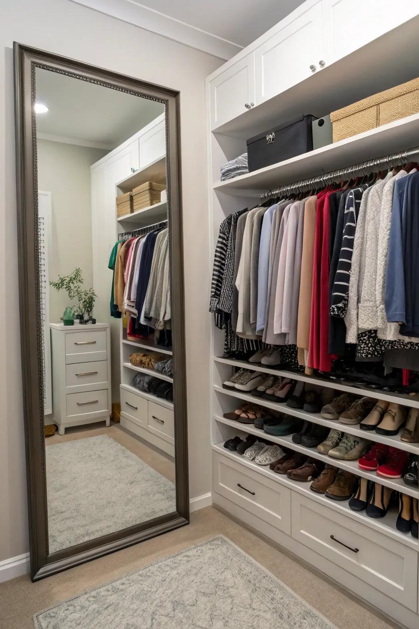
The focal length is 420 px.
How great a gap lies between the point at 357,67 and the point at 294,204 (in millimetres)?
608

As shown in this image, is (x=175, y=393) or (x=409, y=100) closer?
(x=409, y=100)

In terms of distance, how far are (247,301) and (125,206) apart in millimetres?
809

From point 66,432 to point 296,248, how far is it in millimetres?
1413

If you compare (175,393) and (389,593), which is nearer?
(389,593)

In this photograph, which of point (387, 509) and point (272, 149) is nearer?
point (387, 509)

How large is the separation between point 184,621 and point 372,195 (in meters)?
1.82

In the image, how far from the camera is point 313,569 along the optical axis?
1996mm

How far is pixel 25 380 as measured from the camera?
196 cm

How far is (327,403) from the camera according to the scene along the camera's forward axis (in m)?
2.26

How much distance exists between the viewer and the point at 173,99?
2336mm

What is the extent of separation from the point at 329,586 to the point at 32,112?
8.18 ft

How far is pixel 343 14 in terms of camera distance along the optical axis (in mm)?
1665

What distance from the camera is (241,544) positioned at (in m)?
2.21

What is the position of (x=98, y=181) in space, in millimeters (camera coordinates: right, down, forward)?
(-564, -678, 2143)

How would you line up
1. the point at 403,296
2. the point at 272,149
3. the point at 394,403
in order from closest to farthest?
the point at 403,296
the point at 394,403
the point at 272,149

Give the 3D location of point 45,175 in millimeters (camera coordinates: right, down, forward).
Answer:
(-764, -650, 1971)

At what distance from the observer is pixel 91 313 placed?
2185 millimetres

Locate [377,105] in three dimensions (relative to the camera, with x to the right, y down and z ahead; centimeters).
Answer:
(66, -82, 164)

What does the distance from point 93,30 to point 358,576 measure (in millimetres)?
2818

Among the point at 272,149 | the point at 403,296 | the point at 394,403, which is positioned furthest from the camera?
the point at 272,149

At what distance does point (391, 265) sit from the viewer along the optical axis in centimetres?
151

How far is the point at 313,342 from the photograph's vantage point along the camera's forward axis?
1815 mm
